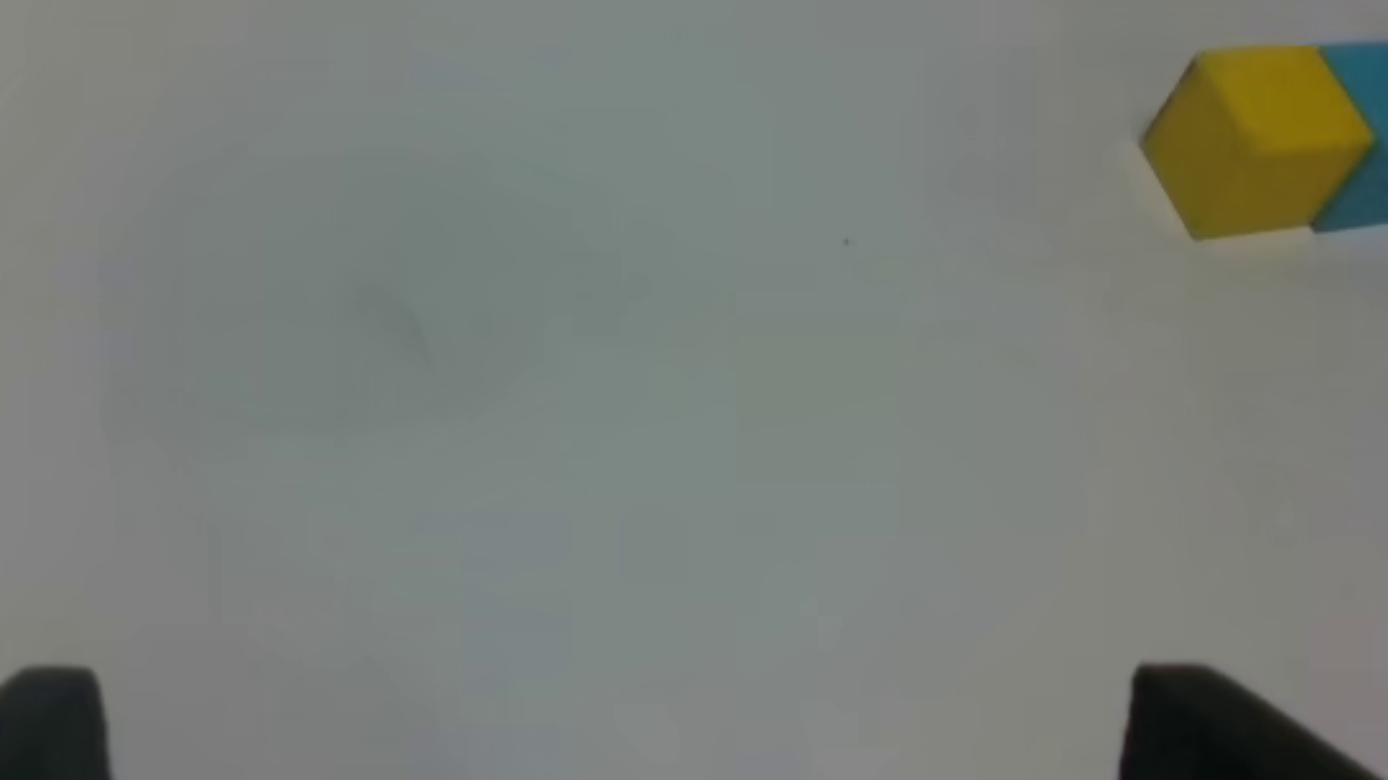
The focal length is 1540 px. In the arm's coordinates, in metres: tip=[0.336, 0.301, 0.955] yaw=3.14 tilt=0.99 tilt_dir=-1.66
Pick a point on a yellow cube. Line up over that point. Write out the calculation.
Yellow cube: pixel (1256, 141)
Going straight down, the gripper lands: below the image
Gap right in the image ≈ 0.212 m
Gap up in the image ≈ 0.239 m
Image right, in the arm's axes = (cos(yaw), sin(yaw)) = (cos(3.14), sin(3.14)) = (-1.000, 0.002)
Image up, in the arm's axes = (-sin(yaw), cos(yaw)) = (-0.002, -1.000)
Move = gap right * image right + gap up * image up = 0.212 * (-1.000, 0.002) + 0.239 * (-0.002, -1.000) = (-0.212, -0.239) m
Goal = tip + move = (0.336, 0.301) + (-0.212, -0.239) = (0.124, 0.062) m
Distance to move = sqrt((-0.212)^2 + (-0.239)^2) = 0.319 m
Lined up before moving (within 0.02 m)? 0.319 >= 0.02, so no
